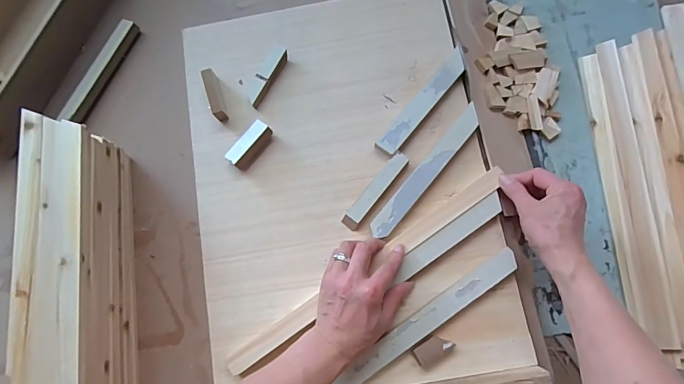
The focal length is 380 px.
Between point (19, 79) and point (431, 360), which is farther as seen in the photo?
point (19, 79)

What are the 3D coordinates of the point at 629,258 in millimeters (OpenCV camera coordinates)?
(407, 95, 544)

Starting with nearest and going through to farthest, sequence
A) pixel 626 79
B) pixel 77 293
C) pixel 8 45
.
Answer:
pixel 77 293 < pixel 626 79 < pixel 8 45

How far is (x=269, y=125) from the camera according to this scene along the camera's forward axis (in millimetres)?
587

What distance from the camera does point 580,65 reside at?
0.61m

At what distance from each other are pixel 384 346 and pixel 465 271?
0.490ft

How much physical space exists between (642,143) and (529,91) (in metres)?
0.17

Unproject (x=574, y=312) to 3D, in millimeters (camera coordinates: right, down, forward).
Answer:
(251, 130, 414)

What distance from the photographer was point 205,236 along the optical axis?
0.56m

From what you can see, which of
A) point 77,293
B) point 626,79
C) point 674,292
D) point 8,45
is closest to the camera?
point 77,293

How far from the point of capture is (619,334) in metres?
0.38

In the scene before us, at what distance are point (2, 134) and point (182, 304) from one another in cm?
37.4

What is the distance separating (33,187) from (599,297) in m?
0.68

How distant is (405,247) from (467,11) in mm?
406

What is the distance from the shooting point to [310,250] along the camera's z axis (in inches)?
21.48

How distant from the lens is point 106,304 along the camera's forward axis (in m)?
0.50

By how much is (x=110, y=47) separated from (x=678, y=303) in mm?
915

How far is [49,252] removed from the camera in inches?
18.51

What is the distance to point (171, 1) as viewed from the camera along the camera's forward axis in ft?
2.13

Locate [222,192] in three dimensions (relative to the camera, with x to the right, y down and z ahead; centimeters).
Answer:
(-17.8, 0.1, 57.1)

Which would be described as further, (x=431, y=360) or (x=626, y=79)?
(x=626, y=79)

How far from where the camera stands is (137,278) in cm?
56.7
